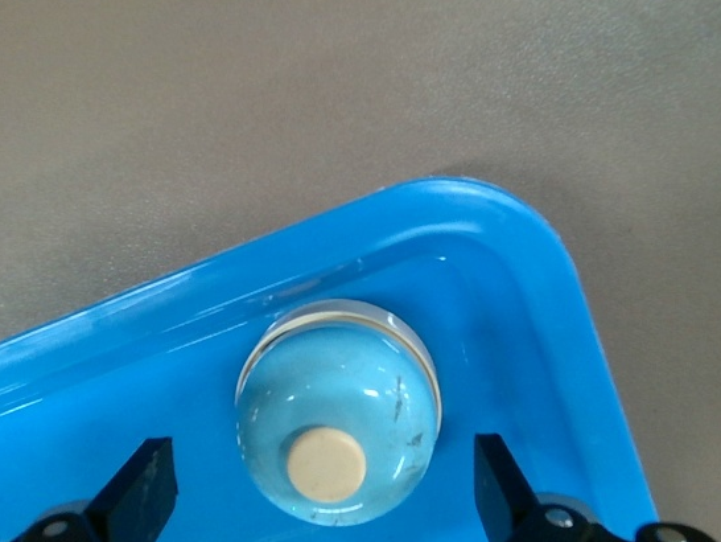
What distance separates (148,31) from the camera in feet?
0.514

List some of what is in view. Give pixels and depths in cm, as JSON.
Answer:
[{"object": "blue bell", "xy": [337, 411], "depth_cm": 13.0}]

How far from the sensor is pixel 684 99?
0.152m

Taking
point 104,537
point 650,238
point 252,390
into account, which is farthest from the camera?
point 650,238

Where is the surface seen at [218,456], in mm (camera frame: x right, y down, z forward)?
(-49, 64, 178)

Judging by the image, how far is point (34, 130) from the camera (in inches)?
6.46

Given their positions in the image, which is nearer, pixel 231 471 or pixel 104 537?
pixel 104 537

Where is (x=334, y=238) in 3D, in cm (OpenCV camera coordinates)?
(-0.7, -0.8, 13.1)

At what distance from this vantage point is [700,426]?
0.561ft

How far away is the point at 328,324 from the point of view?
0.147 m

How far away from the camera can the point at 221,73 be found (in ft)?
0.518

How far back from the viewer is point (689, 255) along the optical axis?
16.1 cm

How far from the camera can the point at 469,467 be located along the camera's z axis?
0.174 metres

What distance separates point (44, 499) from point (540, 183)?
20.5cm

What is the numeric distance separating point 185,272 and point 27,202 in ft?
0.250

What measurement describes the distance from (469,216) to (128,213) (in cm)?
11.2

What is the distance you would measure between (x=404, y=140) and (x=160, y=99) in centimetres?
7.9

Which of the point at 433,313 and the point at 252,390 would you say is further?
the point at 433,313
